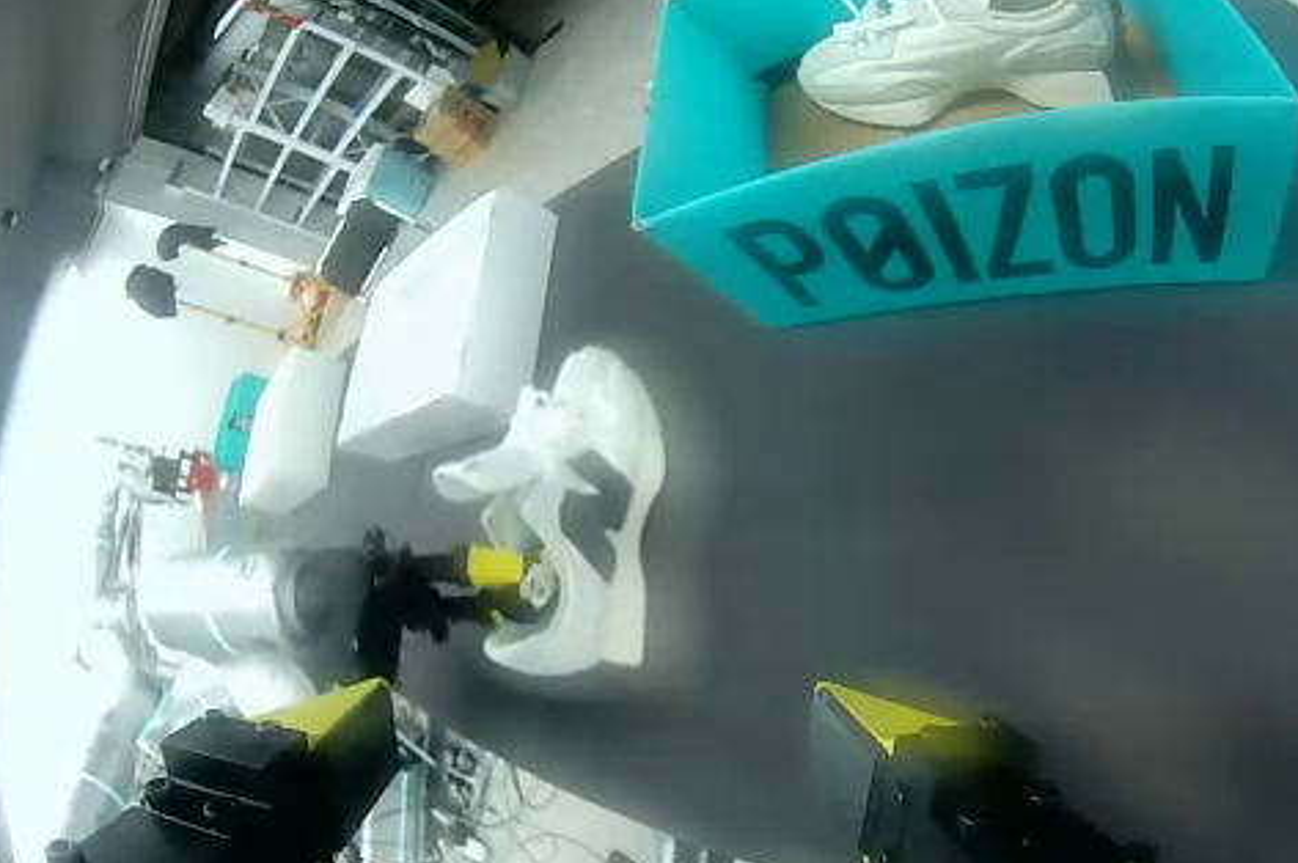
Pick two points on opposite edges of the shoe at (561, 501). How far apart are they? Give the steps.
Real size ≈ 24.2 cm
Endpoints: (527, 391), (611, 664)
Size in pixels = √((611 - 527)² + (664 - 391)²) = 286 px
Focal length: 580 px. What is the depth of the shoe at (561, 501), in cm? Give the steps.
Depth = focal length · real size / size in pixels = 580 · 24.2 / 286 = 49.1 cm
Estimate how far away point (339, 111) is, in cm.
318.5
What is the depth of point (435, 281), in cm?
69.6
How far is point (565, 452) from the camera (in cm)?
46.1
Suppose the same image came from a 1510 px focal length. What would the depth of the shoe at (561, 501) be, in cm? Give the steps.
Depth = focal length · real size / size in pixels = 1510 · 24.2 / 286 = 127.8 cm
